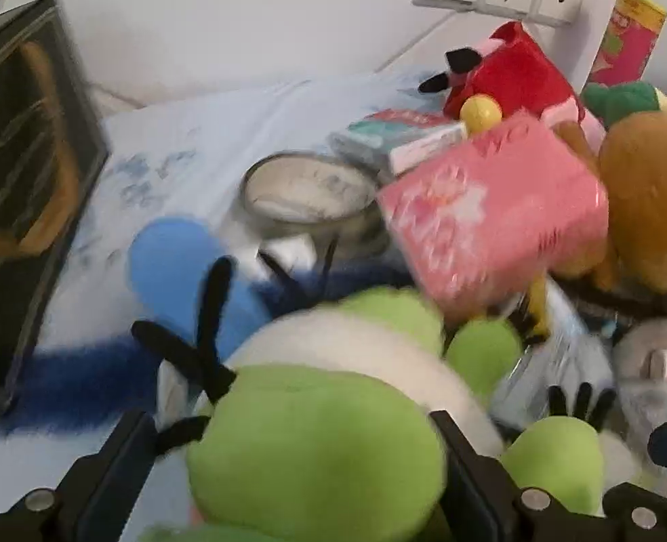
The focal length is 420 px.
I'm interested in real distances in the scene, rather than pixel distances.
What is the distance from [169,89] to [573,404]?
49.0 cm

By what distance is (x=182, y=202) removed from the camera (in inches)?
12.55

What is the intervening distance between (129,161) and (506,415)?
1.213ft

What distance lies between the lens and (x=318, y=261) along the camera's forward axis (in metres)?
0.242

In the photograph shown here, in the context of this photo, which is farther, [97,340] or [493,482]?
[97,340]

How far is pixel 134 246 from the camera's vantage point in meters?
0.184

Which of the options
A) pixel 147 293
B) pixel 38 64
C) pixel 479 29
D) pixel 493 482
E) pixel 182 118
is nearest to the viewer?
pixel 493 482

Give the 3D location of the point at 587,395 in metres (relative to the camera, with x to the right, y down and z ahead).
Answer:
(0.171, 0.077, 0.231)

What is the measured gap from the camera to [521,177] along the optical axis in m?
0.205

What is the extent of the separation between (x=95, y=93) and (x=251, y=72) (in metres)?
0.181

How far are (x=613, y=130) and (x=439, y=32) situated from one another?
0.278m

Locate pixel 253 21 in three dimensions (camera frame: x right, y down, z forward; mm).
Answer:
(-77, -269, 382)

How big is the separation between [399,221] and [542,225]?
8.0cm

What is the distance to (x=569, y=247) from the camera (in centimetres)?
19.7

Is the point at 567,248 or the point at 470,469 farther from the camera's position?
the point at 567,248

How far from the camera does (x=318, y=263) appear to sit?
9.45 inches

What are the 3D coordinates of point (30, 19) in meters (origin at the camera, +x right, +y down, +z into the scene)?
(-0.203, -0.186, 0.194)

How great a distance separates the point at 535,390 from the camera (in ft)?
0.702

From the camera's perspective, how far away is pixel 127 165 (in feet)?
1.141

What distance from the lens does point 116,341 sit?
225 mm

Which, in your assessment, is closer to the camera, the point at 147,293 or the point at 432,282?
the point at 147,293

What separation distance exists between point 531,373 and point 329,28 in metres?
0.397

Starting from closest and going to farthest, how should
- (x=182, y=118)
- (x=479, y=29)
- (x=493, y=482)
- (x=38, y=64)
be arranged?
(x=493, y=482)
(x=38, y=64)
(x=182, y=118)
(x=479, y=29)
